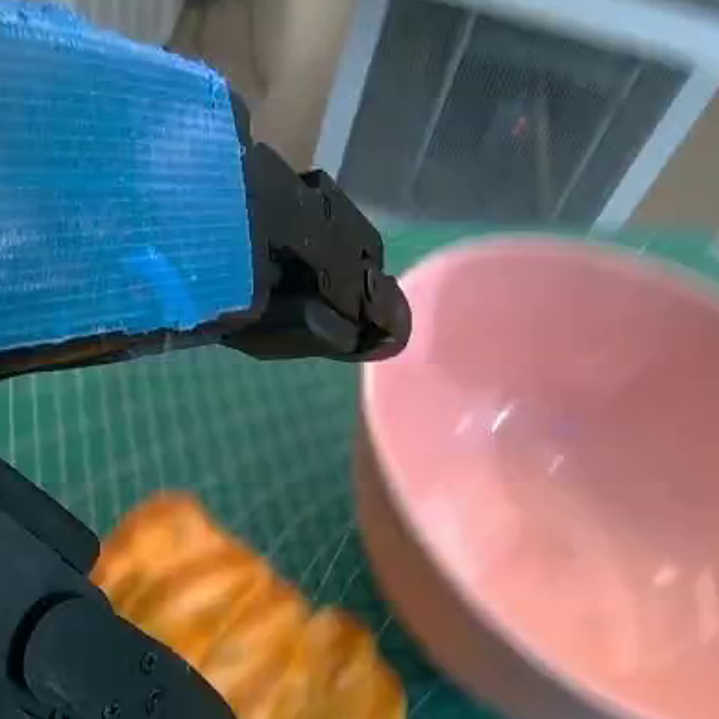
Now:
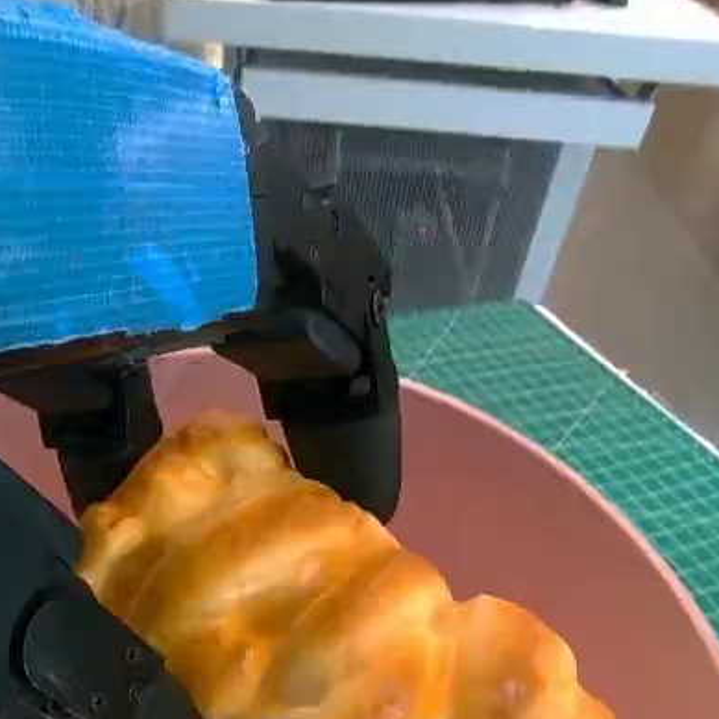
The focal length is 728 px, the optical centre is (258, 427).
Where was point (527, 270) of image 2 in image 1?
[620, 187]
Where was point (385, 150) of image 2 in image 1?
[517, 42]
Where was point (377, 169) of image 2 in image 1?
[505, 60]
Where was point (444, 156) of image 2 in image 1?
[573, 58]
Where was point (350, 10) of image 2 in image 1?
out of view
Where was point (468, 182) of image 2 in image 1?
[589, 89]
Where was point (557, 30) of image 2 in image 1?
out of view
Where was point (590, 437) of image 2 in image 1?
out of view
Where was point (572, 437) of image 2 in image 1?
out of view
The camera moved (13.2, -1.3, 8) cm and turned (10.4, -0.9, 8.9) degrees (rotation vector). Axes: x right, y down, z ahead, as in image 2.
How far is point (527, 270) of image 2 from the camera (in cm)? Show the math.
Same point in image 1: (620, 187)
Lens distortion: small
With the camera's turn undone = (620, 187) rotated by (-10.4, 0.9, -8.9) degrees = (587, 274)
Parallax in x = 587 − 527 = 60 px
Pixels from centre = 587 − 258 = 329 px
Depth = (focal length × move right − pixels from centre × move ahead) ÷ parallax = (728 × 13.2 − 329 × 8) ÷ 60 = (9609.6 − 2632) ÷ 60 = 6977.6 ÷ 60 = 116.3 cm
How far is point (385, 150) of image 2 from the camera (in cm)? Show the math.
Same point in image 1: (517, 42)
Lens distortion: small
With the camera's turn undone = (517, 42) rotated by (-10.4, 0.9, -8.9) degrees = (461, 163)
Parallax in x = 461 − 385 = 76 px
Pixels from centre = 461 − 258 = 203 px
Depth = (focal length × move right − pixels from centre × move ahead) ÷ parallax = (728 × 13.2 − 203 × 8) ÷ 76 = (9609.6 − 1624) ÷ 76 = 7985.6 ÷ 76 = 105.1 cm
